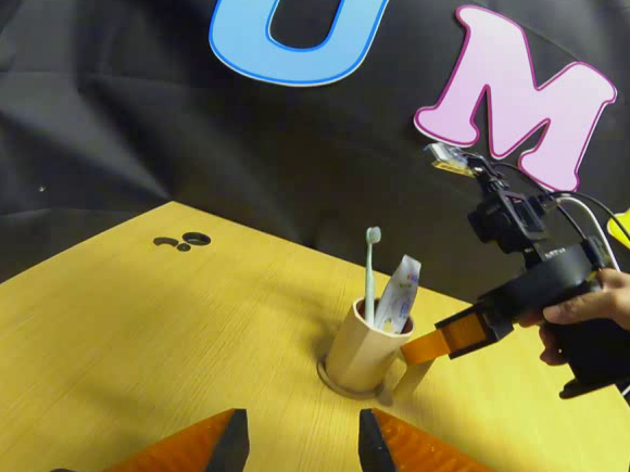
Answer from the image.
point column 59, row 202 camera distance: 61 cm
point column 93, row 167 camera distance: 62 cm
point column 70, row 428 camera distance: 20 cm
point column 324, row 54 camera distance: 51 cm
